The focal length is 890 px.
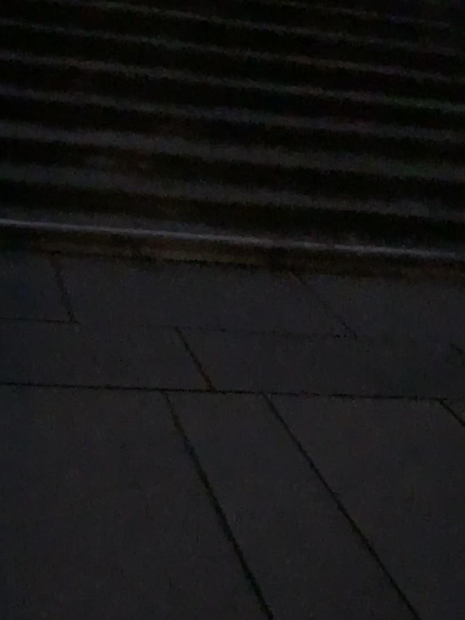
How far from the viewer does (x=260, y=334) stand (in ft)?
13.3

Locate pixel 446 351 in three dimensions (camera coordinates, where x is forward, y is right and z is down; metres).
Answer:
(4.26, 1.00, 0.20)

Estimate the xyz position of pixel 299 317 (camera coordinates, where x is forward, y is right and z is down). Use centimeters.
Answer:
(436, 32, 4)

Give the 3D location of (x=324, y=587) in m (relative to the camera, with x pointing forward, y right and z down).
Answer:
(2.34, 0.25, 0.74)

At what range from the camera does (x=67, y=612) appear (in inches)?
80.5

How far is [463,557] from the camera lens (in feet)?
8.56

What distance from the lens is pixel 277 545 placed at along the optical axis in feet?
8.18

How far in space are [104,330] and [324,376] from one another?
937mm

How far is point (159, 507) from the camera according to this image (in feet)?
8.39

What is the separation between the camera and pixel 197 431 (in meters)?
3.04

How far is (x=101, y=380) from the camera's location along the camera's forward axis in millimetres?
3271

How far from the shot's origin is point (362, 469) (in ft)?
9.90

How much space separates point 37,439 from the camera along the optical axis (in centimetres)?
277
